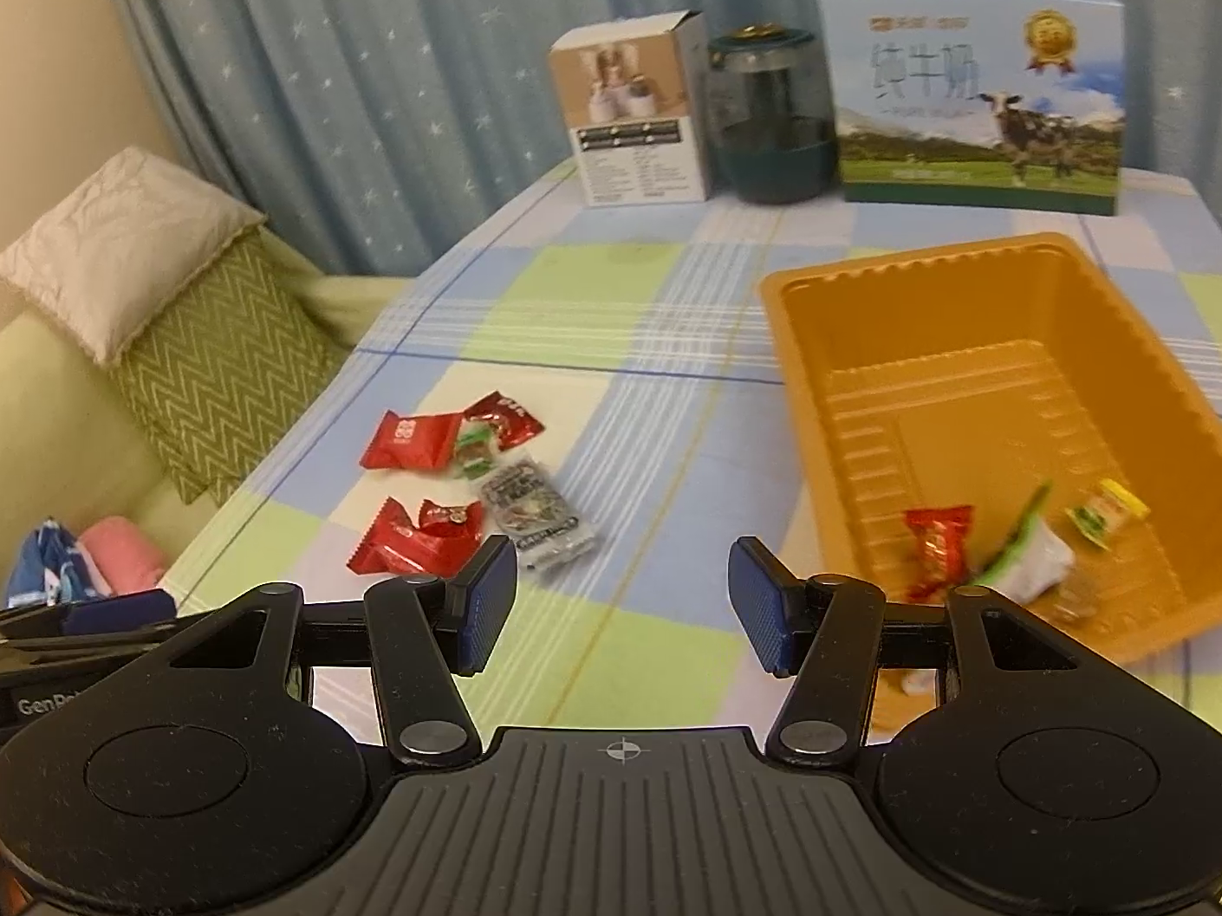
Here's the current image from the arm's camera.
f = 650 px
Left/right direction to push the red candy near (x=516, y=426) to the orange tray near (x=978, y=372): right.
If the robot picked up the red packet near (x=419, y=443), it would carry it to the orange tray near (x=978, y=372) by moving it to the right in the frame.
